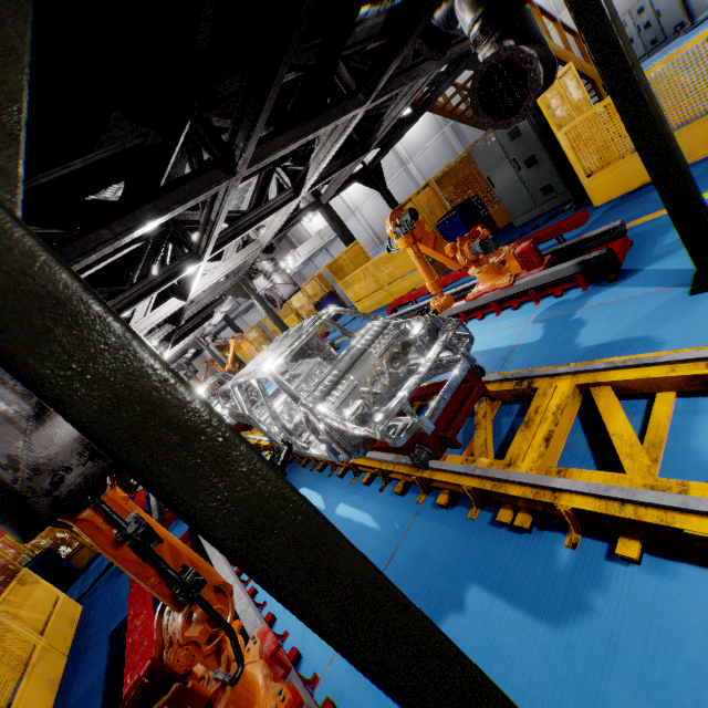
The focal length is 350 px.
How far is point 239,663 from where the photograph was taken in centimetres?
212

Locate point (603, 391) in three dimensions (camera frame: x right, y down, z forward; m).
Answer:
(2.00, 0.30, 2.84)

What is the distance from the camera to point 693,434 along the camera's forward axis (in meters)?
2.31

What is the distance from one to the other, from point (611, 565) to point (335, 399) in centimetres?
260

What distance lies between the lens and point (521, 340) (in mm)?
4578

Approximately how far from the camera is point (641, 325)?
3.38 metres

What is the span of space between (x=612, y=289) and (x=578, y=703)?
396 centimetres

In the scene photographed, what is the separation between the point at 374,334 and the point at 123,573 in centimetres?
824

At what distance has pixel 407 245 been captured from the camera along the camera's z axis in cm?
459

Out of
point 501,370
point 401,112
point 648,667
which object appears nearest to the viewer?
point 648,667

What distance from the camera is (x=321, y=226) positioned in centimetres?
3934

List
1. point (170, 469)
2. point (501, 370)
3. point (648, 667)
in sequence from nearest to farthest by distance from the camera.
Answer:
point (170, 469)
point (648, 667)
point (501, 370)

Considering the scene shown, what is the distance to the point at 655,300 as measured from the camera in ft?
11.5

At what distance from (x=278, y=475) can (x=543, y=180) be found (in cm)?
922

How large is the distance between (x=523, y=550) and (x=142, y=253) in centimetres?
507

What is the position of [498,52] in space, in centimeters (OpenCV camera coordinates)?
(119, -249, 293)

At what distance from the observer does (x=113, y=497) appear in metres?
2.03

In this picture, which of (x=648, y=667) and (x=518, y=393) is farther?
(x=518, y=393)

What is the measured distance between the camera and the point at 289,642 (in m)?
3.18

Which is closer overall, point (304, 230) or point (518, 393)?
point (518, 393)

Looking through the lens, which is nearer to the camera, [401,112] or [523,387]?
[523,387]

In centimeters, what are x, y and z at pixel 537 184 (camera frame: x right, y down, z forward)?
(411, -381, 795)

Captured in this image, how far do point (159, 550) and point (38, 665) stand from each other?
6.52 meters
